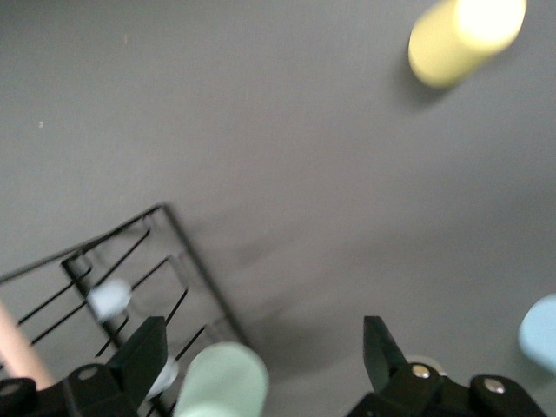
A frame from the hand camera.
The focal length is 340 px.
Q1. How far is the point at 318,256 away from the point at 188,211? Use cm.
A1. Close to 15.2 cm.

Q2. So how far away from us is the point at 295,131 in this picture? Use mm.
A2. About 359 mm from the camera.

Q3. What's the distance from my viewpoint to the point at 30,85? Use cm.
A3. 35.0 cm.

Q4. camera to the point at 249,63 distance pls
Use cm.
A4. Looks like 35.0 cm.

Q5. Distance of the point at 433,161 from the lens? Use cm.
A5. The point at 433,161 sits about 36.5 cm away.

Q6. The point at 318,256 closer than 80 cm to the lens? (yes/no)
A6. yes

